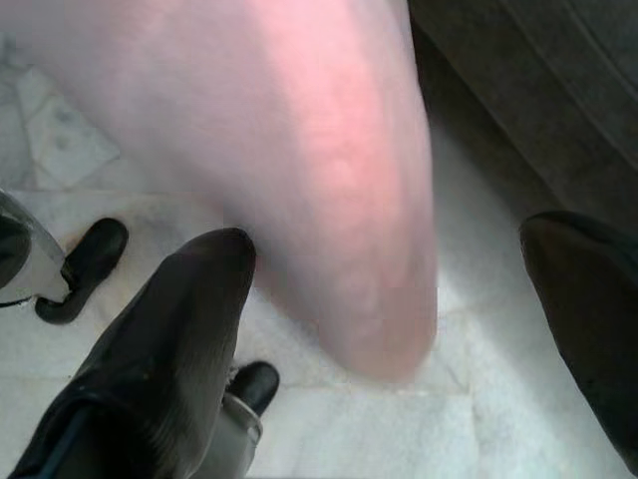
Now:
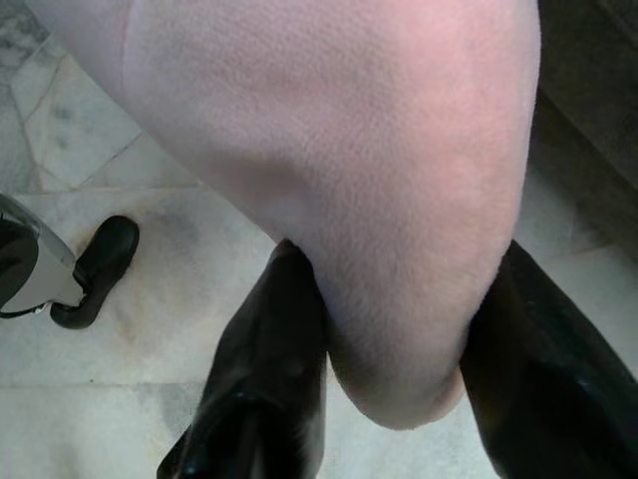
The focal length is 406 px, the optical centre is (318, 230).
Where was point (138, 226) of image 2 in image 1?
[127, 229]
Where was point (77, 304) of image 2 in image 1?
[61, 301]
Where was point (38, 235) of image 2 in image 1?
[31, 231]
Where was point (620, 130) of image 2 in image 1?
[575, 177]
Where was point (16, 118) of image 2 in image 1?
[18, 117]
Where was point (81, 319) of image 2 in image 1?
[64, 315]
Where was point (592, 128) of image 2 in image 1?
[553, 172]
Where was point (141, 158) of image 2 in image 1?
[135, 164]
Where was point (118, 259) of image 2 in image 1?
[104, 260]
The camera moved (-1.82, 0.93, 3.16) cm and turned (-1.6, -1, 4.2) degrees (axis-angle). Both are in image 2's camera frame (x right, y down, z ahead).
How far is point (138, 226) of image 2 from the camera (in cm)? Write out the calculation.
Match in image 1: (127, 229)
Lens distortion: small
Corrected for the turn = (127, 229) rotated by (1.6, 1, -4.2) degrees = (136, 231)
Disparity in y = 231 − 226 = 5 px, too small to triangulate
Depth by eye ≈ 64.5 cm
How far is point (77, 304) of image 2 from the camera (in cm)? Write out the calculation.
Match in image 1: (61, 301)
Lens distortion: small
Corrected for the turn = (61, 301) rotated by (1.6, 1, -4.2) degrees = (77, 307)
Disparity in y = 307 − 304 = 3 px, too small to triangulate
Depth by eye ≈ 59.3 cm
